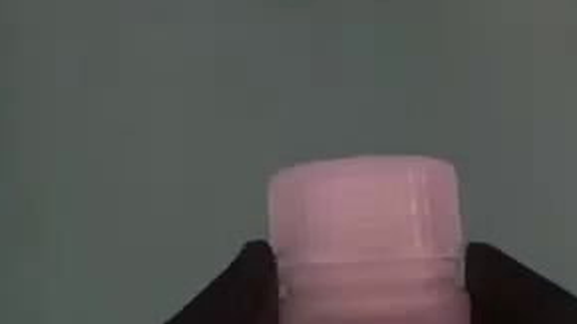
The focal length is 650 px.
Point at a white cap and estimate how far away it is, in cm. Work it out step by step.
Location: (365, 207)
Opposite edges: (268, 214), (457, 205)
Size in the image = √((457 − 268)² + (214 − 205)²) = 189 px
Actual size ≈ 3.0 cm
Depth = focal length × actual size ÷ size in the image = 650 × 3.0 ÷ 189 = 10.3 cm
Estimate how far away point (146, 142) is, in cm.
31.4
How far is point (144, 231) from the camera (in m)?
0.291
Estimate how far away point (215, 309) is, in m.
0.081
